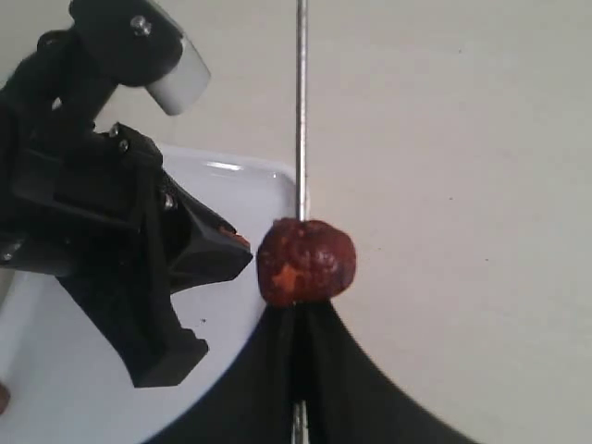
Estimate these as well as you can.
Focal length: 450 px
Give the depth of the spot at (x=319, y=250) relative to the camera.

10.5 centimetres

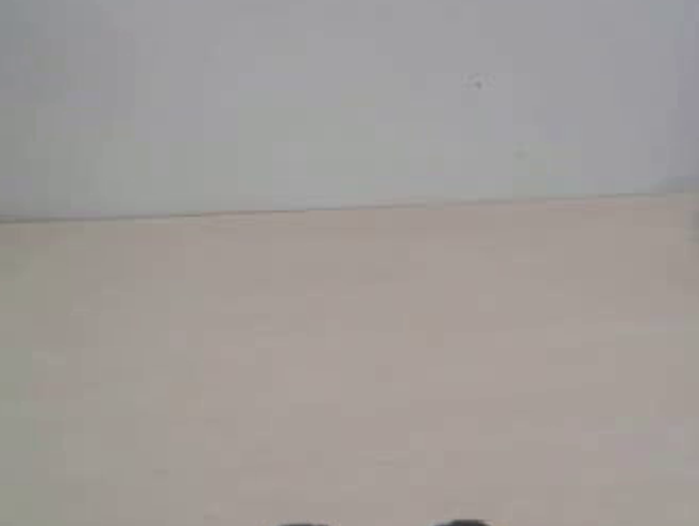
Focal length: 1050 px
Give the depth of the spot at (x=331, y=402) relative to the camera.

48.2 centimetres

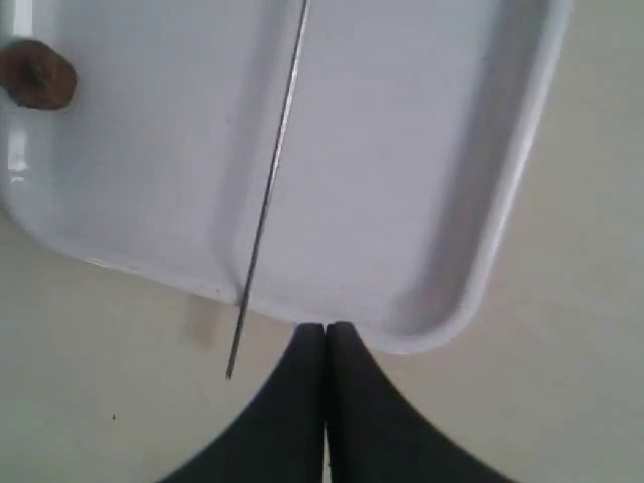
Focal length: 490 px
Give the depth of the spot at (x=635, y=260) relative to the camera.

17.2 centimetres

